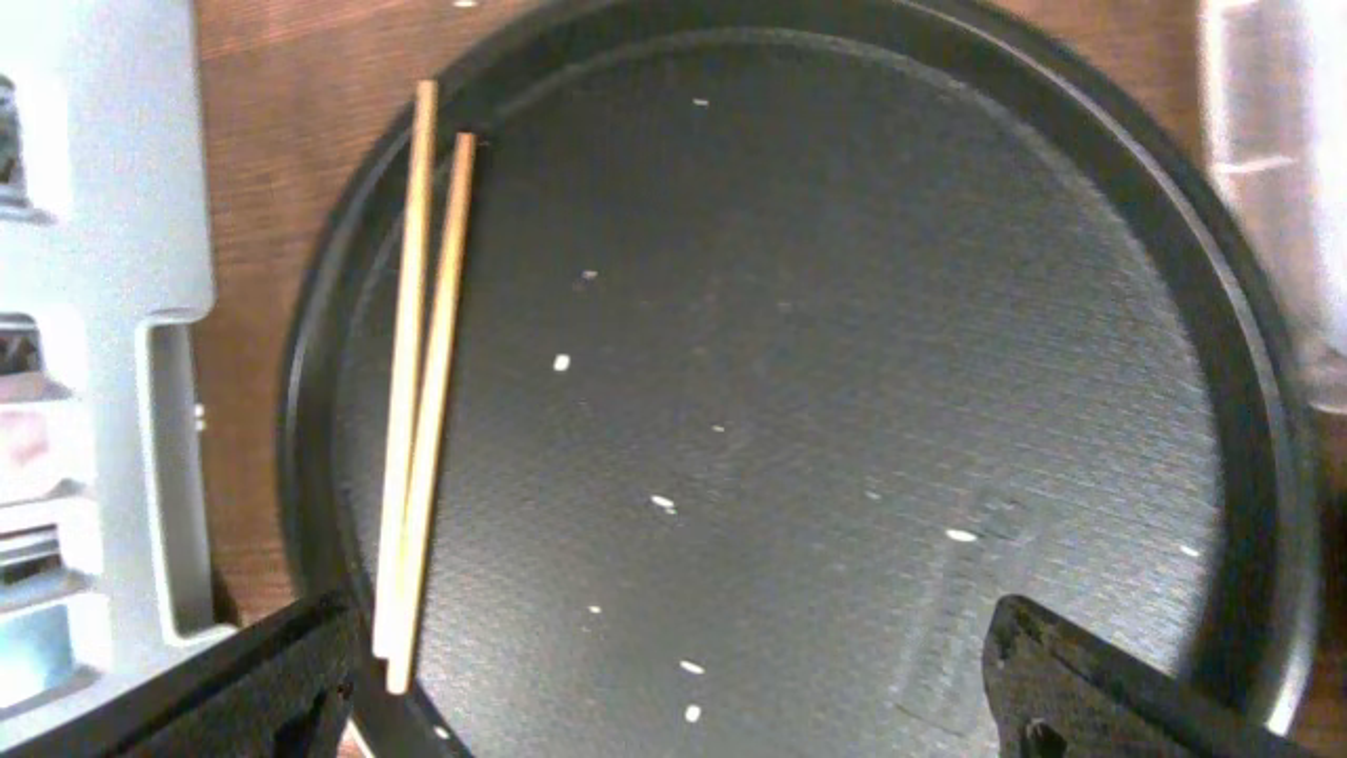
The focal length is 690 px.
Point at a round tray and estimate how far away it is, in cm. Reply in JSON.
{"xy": [872, 386], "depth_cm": 22.9}
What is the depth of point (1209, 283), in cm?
18.6
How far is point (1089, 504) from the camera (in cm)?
20.9
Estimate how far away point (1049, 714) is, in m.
0.08
